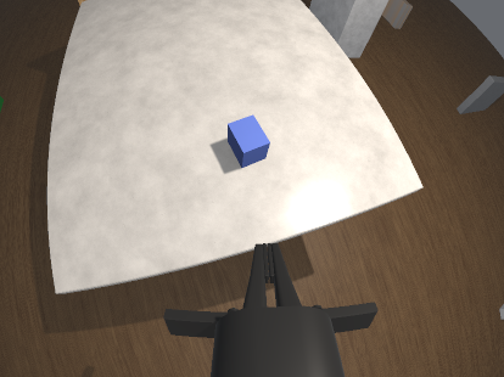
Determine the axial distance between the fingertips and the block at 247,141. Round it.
roughly 27 centimeters
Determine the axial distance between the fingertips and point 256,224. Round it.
roughly 22 centimeters
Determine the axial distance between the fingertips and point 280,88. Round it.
roughly 44 centimeters
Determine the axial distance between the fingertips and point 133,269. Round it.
roughly 15 centimeters
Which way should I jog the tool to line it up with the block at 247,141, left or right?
left
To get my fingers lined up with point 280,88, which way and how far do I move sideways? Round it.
right: 6 centimeters
